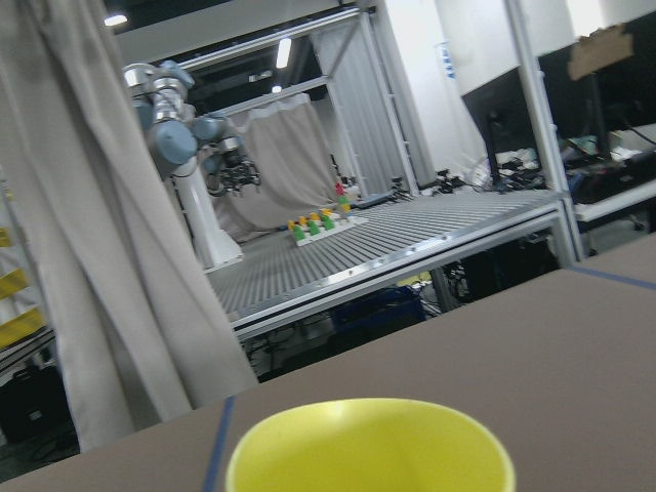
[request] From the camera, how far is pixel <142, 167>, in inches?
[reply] 31.2 inches
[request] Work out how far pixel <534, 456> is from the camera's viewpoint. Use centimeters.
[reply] 26.0 centimeters
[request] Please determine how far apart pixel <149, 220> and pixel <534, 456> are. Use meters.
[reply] 0.683 meters
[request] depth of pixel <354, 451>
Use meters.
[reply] 0.159 meters
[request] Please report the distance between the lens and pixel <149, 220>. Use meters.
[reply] 0.784 meters
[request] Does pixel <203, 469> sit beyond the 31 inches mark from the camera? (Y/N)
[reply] N
